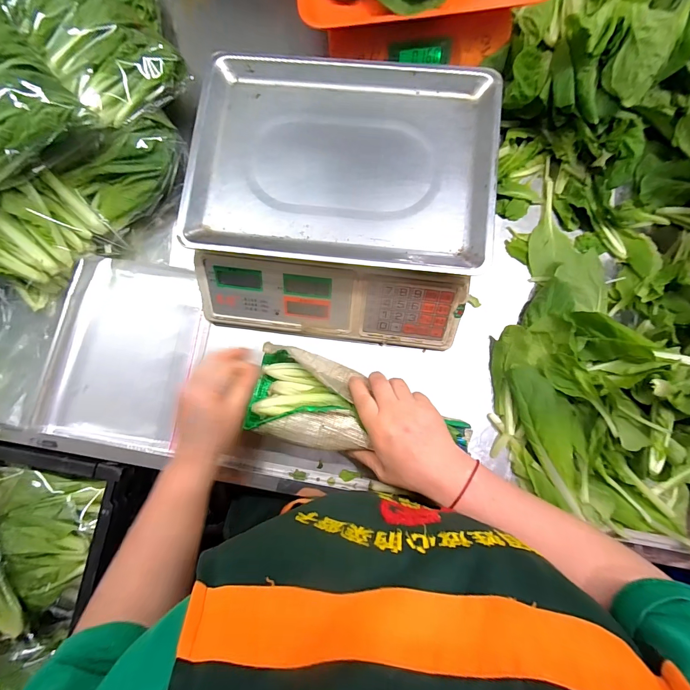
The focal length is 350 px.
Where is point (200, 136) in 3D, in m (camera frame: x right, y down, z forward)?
(-0.165, -0.237, 0.394)

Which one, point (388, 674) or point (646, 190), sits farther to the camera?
point (646, 190)

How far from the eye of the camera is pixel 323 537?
0.822 ft

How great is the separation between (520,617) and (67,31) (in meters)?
0.693

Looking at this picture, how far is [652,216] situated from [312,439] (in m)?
0.542

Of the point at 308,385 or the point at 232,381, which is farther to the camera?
the point at 308,385

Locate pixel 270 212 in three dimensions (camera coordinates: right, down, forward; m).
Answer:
(-0.083, -0.149, 0.390)

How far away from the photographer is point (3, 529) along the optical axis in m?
0.436

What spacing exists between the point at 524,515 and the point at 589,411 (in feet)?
0.641

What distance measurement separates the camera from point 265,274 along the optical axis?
414mm

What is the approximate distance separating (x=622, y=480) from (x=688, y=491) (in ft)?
0.283

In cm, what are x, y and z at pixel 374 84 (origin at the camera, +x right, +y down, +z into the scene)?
(3.5, -30.7, 40.9)

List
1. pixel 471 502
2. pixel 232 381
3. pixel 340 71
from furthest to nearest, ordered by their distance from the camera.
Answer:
pixel 340 71 → pixel 232 381 → pixel 471 502

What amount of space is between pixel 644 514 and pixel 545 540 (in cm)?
22.5

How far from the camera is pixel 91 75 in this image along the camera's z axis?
1.338 ft

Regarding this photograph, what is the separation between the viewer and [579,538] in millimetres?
287

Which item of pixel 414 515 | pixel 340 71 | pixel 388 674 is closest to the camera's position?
pixel 388 674

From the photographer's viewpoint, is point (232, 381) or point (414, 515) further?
point (232, 381)

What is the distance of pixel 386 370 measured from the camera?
2.834ft

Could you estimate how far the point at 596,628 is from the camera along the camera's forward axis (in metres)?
0.182

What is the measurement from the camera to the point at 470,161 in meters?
0.387

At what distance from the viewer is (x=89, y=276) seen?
0.477 m

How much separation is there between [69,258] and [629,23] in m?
0.733
